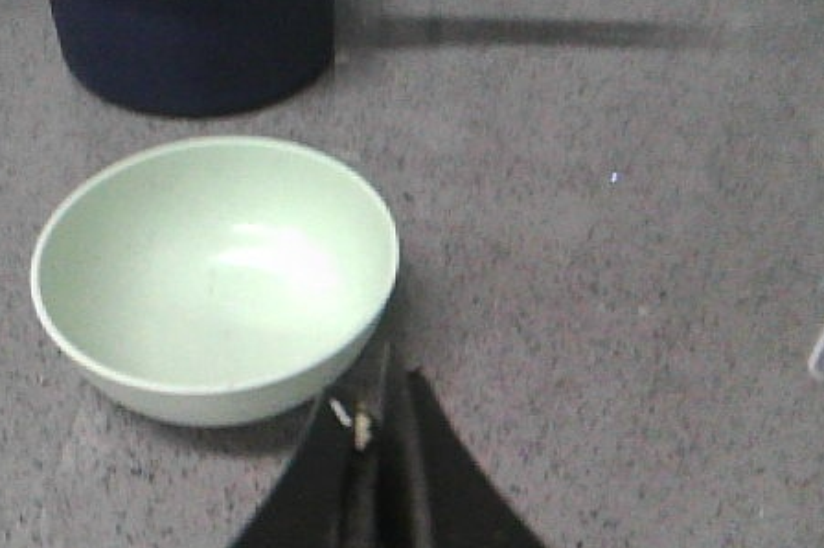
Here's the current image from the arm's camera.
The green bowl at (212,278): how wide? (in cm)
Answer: 13.0 cm
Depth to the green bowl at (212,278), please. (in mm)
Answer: 397 mm
